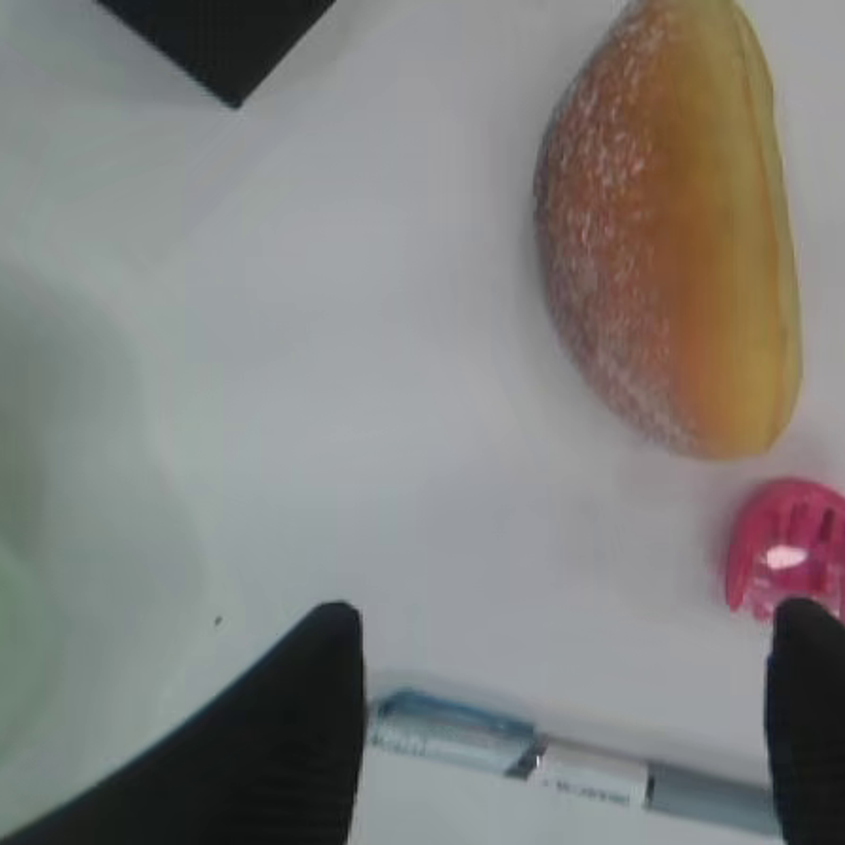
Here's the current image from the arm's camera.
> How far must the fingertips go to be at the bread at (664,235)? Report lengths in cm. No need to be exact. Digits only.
12
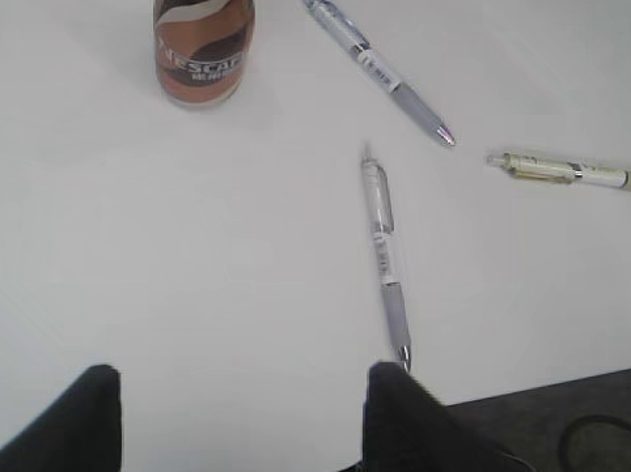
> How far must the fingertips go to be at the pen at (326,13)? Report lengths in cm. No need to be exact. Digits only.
38
